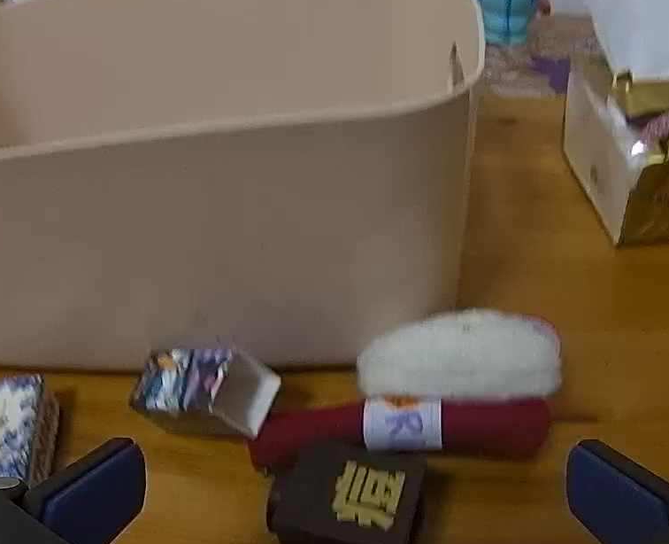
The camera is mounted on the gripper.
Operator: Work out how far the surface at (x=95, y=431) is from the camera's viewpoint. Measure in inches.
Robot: 9.5
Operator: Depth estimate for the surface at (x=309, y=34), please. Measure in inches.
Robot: 13.6
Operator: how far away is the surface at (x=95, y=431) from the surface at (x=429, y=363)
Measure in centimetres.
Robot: 13.5
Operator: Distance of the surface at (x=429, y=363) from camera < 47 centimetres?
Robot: yes
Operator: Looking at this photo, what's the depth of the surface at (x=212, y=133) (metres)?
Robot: 0.173
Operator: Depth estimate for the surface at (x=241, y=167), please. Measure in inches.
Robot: 7.1
